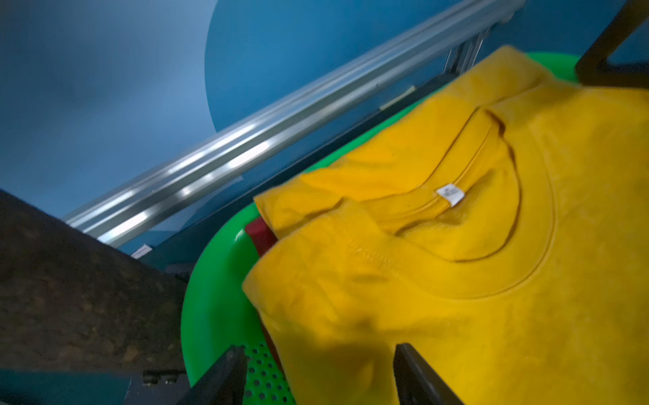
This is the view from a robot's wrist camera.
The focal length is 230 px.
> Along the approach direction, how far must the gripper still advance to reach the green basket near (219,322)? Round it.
It's 3 cm.
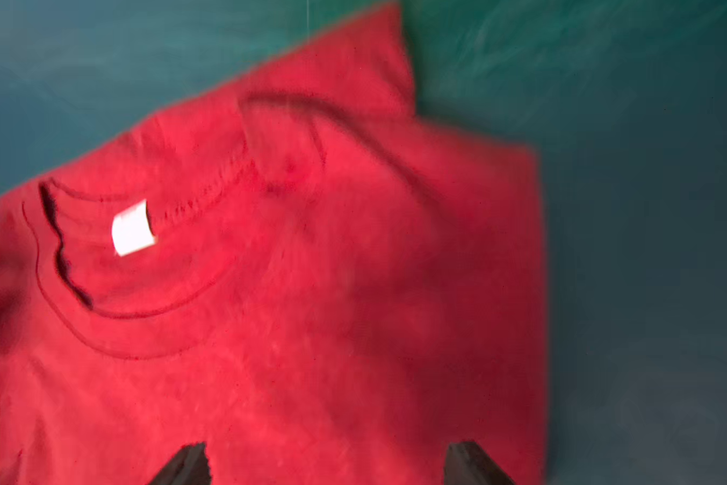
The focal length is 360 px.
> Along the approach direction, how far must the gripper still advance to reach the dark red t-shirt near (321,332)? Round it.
It's 6 cm.
